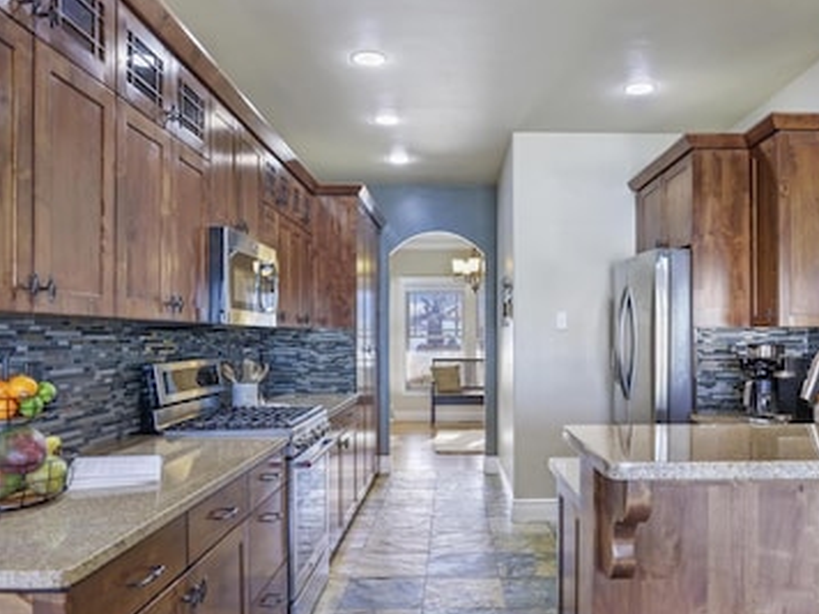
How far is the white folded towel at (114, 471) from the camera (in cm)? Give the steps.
Edges: (68, 476), (162, 471)
True span ~ 25.8 cm
Apparent span = sqrt((162 - 68)**2 + (476 - 471)**2) = 94 px
Focal length ~ 680 px
Distance from the camera = focal length * true span / apparent span = 680 * 25.8 / 94 = 186.6 cm
